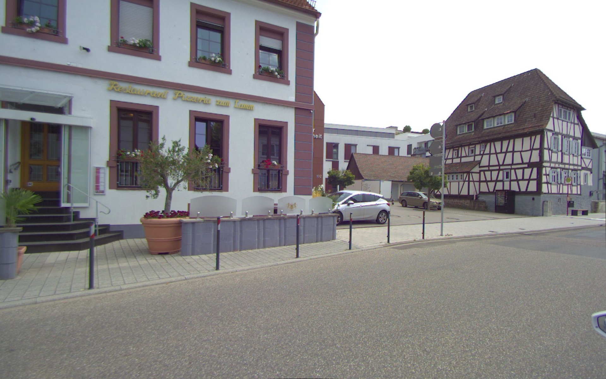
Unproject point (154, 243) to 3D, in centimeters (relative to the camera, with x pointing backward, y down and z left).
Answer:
(-722, 116, 351)

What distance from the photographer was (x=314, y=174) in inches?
975

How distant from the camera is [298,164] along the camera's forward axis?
1165 cm

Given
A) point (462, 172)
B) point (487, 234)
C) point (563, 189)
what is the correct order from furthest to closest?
point (462, 172)
point (563, 189)
point (487, 234)

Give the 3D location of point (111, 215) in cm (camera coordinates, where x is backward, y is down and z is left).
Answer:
(-902, 67, 563)

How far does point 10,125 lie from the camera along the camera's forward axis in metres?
8.43

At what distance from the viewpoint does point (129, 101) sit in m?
9.21

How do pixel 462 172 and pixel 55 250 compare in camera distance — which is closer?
pixel 55 250

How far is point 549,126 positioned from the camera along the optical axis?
81.9 ft

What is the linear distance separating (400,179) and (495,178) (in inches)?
572

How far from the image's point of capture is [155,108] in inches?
373

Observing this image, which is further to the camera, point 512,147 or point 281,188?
point 512,147

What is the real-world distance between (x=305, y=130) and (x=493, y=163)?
76.9 ft

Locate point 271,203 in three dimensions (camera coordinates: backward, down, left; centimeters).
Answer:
(-1121, 40, 123)

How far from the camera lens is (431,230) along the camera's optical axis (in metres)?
12.6

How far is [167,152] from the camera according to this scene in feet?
26.3

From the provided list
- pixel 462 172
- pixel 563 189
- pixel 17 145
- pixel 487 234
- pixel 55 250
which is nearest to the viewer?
pixel 55 250

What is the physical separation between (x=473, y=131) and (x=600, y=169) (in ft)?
68.3

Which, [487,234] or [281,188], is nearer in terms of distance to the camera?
[281,188]

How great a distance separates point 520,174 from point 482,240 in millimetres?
19806

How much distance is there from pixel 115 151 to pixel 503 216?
21.1 meters

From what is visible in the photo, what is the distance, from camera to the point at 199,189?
396 inches

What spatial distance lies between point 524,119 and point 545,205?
22.8 ft
